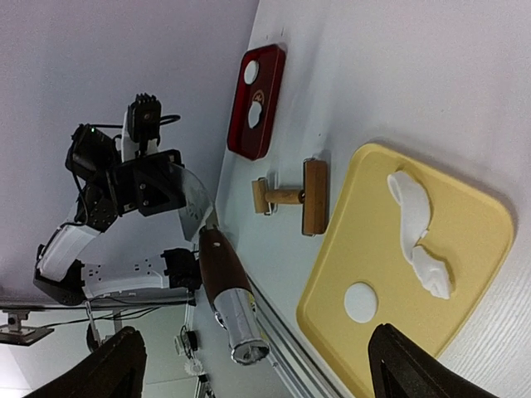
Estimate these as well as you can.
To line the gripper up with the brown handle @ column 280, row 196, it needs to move 3.3 cm to the right.
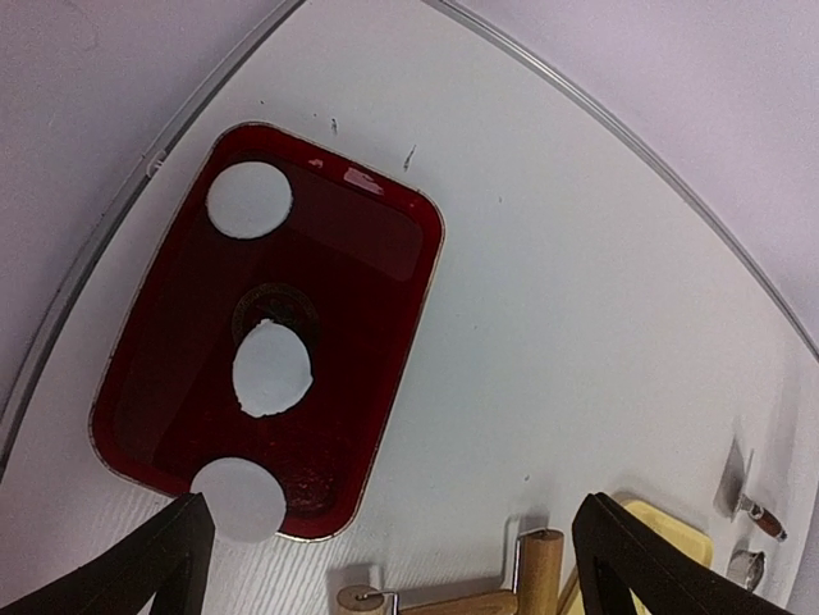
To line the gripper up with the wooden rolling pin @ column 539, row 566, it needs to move 10.3 cm to the right.
